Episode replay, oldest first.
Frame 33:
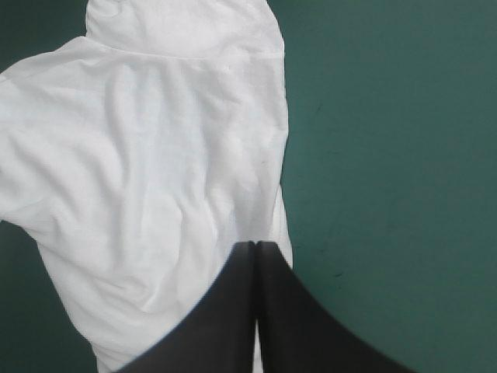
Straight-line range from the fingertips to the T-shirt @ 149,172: 9.6 inches.
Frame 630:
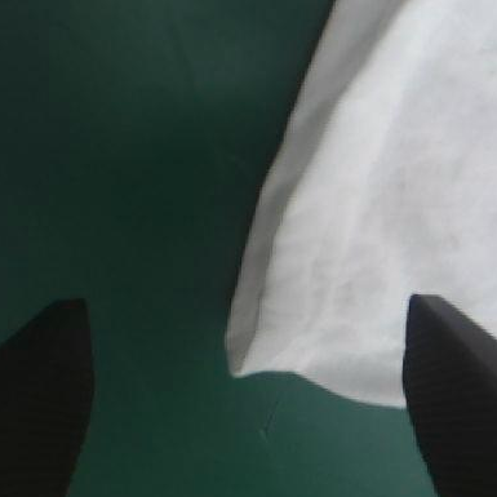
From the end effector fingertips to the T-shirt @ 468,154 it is 2.6 inches.
